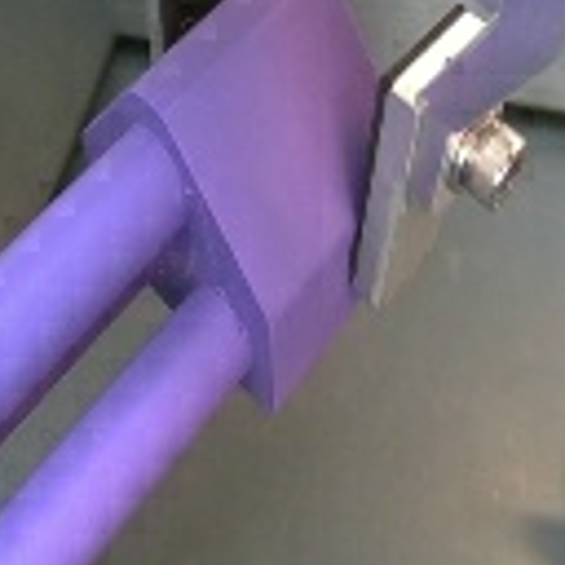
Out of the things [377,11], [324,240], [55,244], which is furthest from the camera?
[377,11]

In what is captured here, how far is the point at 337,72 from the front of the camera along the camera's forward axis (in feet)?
0.46

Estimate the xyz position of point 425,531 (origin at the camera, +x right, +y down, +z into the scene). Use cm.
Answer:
(4.6, 6.1, 22.6)

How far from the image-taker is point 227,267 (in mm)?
130

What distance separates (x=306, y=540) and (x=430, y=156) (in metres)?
0.13

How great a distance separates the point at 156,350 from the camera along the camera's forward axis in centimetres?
13.2

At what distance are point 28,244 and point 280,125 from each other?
4.9 centimetres

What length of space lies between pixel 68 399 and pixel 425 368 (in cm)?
12.9

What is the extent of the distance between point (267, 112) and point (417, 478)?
0.14 metres

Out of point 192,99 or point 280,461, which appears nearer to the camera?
point 192,99

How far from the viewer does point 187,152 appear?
0.12 metres

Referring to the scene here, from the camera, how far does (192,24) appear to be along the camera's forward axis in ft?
0.53

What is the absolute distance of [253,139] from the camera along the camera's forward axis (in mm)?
129

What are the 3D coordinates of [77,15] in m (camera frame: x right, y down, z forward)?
(-0.092, -0.089, 0.303)

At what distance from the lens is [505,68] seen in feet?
0.37

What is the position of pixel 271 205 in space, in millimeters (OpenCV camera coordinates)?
(-2, -11, 130)

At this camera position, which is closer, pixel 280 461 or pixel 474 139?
pixel 474 139

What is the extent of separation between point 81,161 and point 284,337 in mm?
187

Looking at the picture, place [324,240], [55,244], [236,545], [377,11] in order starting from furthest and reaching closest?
[377,11], [236,545], [324,240], [55,244]

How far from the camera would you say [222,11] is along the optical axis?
13.4 cm

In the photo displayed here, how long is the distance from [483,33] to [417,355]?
15.4cm

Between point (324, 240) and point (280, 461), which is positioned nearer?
point (324, 240)

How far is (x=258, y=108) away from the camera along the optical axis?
13.0cm
